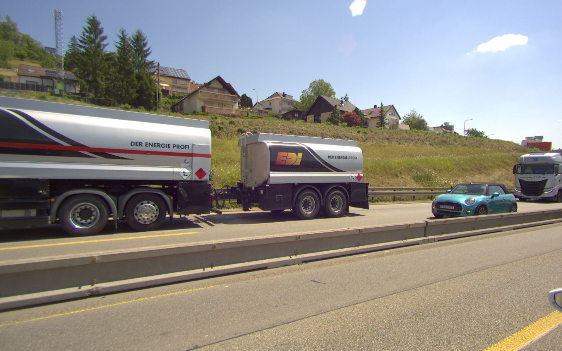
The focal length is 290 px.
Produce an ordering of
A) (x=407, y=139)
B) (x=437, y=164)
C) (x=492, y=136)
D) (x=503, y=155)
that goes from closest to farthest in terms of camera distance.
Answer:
(x=437, y=164) → (x=503, y=155) → (x=407, y=139) → (x=492, y=136)

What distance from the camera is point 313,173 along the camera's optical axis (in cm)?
1035

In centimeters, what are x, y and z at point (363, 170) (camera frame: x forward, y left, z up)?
(1163, -323, 29)

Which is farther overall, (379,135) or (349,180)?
(379,135)

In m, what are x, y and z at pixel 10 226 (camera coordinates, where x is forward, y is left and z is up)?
(7.60, 7.19, -1.25)

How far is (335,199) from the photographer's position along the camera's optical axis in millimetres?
10976

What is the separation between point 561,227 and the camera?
9.23 metres

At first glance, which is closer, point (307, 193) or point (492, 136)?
point (307, 193)

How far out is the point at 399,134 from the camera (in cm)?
5626

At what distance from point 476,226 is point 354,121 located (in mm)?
61405

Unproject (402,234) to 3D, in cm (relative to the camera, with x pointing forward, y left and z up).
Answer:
(654, -271, -124)

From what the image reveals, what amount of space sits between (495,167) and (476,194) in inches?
1460

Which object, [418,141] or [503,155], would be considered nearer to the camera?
[503,155]

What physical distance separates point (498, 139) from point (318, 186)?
275 ft

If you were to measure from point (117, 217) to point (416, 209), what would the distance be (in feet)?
38.9

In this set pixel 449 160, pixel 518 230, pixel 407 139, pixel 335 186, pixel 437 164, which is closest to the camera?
pixel 518 230

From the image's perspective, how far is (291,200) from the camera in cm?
982

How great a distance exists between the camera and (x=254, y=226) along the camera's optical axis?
8.25m

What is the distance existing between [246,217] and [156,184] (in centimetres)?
316

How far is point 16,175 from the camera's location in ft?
20.6

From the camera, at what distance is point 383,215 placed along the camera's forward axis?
11.1 metres

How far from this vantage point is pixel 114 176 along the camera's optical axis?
23.6 ft

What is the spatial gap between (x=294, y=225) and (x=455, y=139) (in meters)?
67.7
